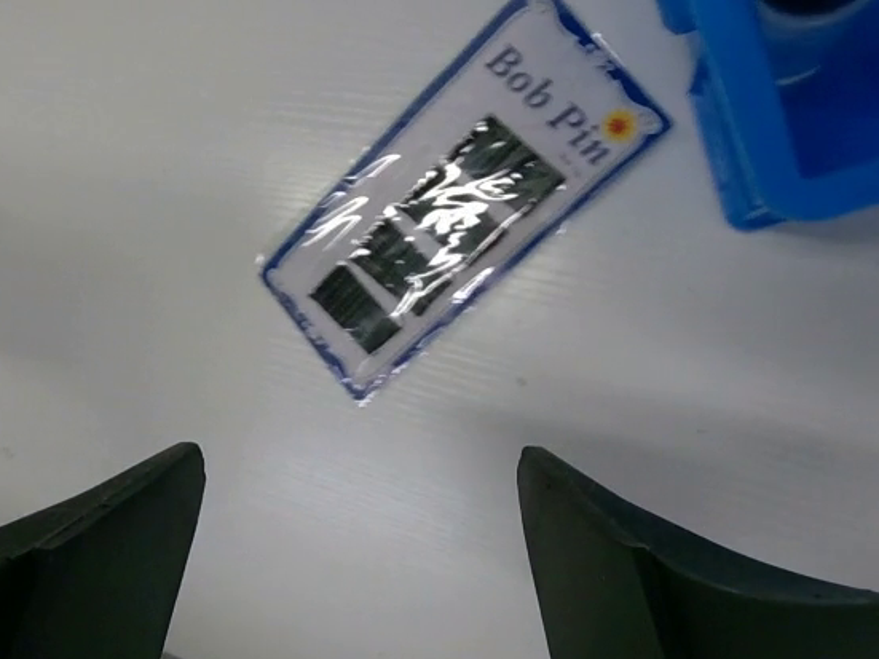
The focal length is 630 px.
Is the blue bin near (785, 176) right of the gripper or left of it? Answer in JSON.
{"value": "right"}
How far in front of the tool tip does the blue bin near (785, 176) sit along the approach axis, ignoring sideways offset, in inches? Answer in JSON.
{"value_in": 2.0}
